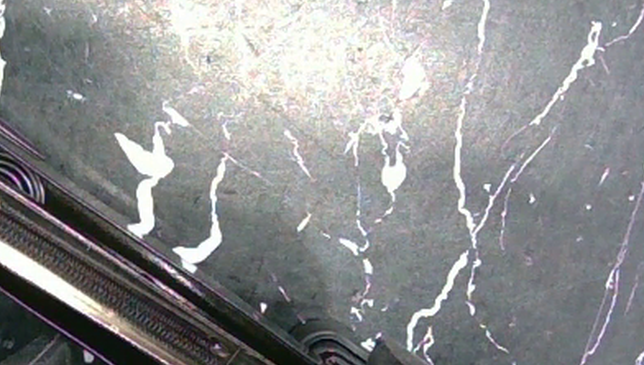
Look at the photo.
Operator: Does the surface at (386, 234) lie beyond 11 centimeters of the camera?
Robot: yes
Operator: What's the distance between the surface at (273, 30) and the surface at (597, 232)? Give it in centimetres. Number only.
Robot: 9.8
Operator: How far back from the lens is the surface at (546, 311)? Give it in centimetres. Number only.
Robot: 18.9
Operator: What is the distance between the camera and the surface at (418, 119)? Give it in centimetres. Number only.
Robot: 17.0
Operator: Guess how far the surface at (252, 55) is from the lens. Give it in centimetres. Number only.
Robot: 15.5
Operator: Looking at this photo, what's the depth of the surface at (303, 148)? Give it in centimetres. Number only.
Robot: 16.2
